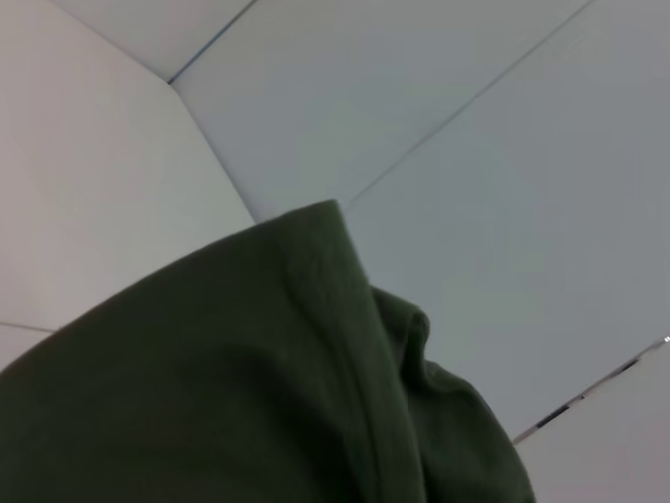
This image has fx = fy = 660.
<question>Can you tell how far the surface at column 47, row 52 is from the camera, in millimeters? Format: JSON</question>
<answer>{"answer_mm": 766}</answer>
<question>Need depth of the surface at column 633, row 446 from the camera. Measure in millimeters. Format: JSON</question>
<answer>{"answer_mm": 716}</answer>
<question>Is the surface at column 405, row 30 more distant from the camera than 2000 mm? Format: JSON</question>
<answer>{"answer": false}</answer>
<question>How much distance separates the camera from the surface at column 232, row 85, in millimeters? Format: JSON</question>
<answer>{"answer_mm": 1051}</answer>
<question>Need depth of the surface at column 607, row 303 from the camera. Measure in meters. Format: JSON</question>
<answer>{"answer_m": 0.76}</answer>
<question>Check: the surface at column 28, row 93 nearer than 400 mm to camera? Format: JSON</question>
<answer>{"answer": false}</answer>
